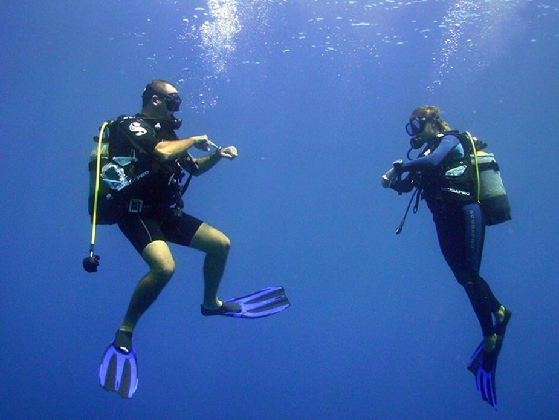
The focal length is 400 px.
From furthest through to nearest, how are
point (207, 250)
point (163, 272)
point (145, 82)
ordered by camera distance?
point (145, 82) → point (207, 250) → point (163, 272)

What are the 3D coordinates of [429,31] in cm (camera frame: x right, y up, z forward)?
(586, 697, 1563)

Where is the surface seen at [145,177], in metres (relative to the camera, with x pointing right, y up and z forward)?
(-1.47, 0.35, 4.36)

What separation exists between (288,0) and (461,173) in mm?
10606

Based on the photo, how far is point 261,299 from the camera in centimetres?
626

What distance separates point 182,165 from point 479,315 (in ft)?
14.5

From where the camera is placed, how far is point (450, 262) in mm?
5679

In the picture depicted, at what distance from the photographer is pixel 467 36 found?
16268mm

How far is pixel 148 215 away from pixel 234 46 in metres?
12.3

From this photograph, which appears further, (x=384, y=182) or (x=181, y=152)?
(x=384, y=182)

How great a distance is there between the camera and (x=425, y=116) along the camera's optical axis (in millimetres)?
5834

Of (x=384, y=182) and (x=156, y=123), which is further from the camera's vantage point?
(x=384, y=182)

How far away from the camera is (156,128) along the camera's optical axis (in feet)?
14.9

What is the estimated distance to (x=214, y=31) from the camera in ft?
45.8

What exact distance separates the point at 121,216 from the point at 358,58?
15361 mm

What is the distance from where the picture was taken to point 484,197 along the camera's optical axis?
5411 millimetres

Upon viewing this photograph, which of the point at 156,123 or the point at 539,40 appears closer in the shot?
the point at 156,123

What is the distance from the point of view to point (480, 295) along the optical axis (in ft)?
17.4

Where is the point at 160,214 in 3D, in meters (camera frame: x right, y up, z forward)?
(-1.48, -0.06, 4.94)

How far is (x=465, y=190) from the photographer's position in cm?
536

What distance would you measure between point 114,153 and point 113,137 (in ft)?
0.63

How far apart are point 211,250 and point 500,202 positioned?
3902 millimetres

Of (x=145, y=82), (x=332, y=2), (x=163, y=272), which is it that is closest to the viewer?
(x=163, y=272)
